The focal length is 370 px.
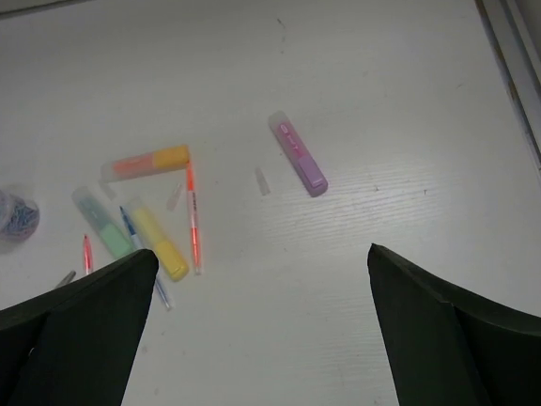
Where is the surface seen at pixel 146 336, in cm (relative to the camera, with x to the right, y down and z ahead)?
(-14.2, 15.2, 42.0)

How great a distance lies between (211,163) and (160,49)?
206mm

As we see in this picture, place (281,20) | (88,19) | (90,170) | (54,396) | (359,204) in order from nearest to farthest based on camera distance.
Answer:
(54,396), (359,204), (90,170), (281,20), (88,19)

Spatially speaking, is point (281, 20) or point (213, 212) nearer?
point (213, 212)

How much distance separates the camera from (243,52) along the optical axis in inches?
20.49

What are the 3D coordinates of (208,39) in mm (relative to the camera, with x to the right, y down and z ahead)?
(-89, -235, 536)

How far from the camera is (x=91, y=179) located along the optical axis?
1.616 feet

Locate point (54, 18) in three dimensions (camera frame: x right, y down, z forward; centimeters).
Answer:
(-34.6, -29.6, 59.5)

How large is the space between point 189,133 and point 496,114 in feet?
1.259

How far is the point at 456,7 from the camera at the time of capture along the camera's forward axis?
495 mm

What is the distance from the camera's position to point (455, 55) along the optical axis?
1.550 feet

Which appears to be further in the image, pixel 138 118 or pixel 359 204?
pixel 138 118

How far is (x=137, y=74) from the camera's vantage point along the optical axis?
53.5 cm

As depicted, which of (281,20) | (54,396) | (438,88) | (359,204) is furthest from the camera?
(281,20)

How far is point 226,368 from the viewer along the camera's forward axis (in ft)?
1.303

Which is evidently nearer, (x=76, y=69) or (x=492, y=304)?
(x=492, y=304)

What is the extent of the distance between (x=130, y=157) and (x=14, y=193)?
172mm

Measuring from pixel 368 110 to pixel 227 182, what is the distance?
0.199m

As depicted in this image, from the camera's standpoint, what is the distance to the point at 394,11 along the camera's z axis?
19.93 inches

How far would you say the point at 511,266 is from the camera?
388 mm

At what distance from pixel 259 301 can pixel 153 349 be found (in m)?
0.131

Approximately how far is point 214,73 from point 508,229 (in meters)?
0.414

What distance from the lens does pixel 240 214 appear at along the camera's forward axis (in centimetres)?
44.8
